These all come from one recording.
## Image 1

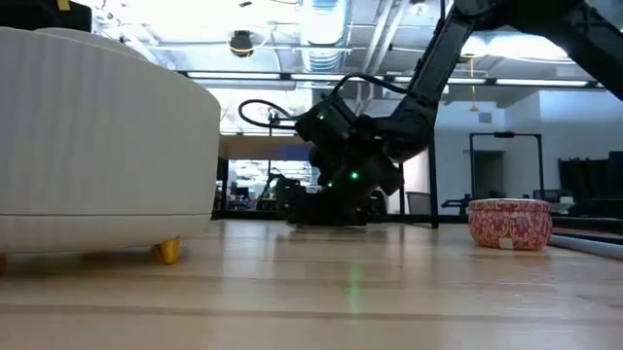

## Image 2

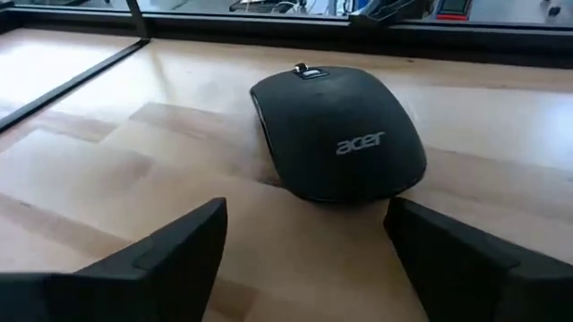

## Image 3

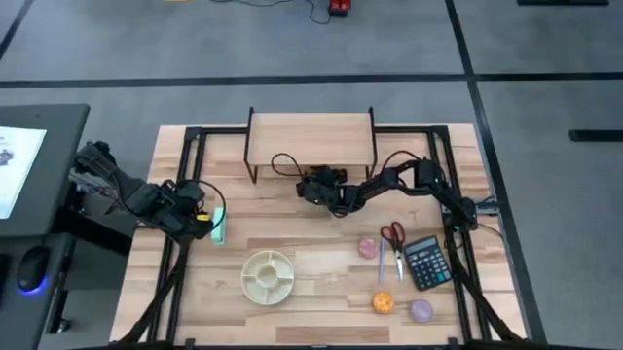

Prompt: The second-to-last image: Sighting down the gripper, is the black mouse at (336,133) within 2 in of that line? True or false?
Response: True.

